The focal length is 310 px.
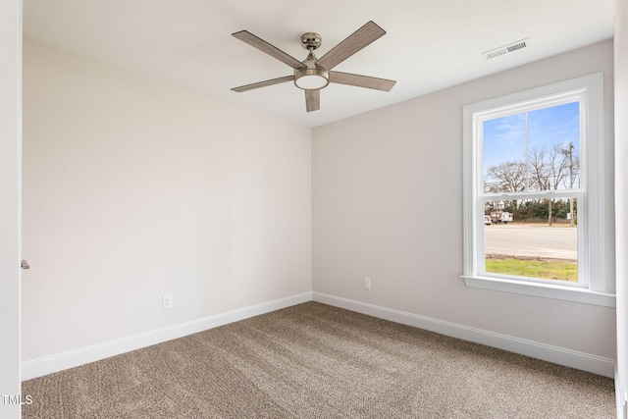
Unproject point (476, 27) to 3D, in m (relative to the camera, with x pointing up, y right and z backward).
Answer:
(1.25, 1.12, -2.16)

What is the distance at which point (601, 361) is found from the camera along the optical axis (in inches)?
89.9

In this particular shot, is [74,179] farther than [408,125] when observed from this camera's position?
No

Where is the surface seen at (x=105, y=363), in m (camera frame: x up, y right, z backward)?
(-1.23, -1.67, -2.50)

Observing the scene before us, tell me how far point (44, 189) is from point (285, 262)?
8.39 ft

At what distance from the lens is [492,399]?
79.9 inches

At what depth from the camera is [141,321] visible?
2.83m

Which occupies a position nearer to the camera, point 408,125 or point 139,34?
point 139,34

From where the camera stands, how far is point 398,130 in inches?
138

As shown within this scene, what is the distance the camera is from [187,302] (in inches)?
124

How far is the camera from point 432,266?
323 cm

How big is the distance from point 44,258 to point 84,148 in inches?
35.3

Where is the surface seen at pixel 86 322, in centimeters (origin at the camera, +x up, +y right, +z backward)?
(-91, -184, -253)

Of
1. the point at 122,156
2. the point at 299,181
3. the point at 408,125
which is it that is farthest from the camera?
the point at 299,181

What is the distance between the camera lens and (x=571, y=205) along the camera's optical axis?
252cm

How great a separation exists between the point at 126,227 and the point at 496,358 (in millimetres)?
3339

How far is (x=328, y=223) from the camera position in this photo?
14.0 feet

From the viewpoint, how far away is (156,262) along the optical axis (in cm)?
294

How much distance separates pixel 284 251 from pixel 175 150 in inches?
71.7

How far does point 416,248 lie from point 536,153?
1388 mm

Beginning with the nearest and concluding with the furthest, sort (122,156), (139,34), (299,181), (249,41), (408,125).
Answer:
(249,41), (139,34), (122,156), (408,125), (299,181)

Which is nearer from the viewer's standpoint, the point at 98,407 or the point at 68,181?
the point at 98,407

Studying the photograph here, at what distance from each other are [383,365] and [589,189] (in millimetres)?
2068
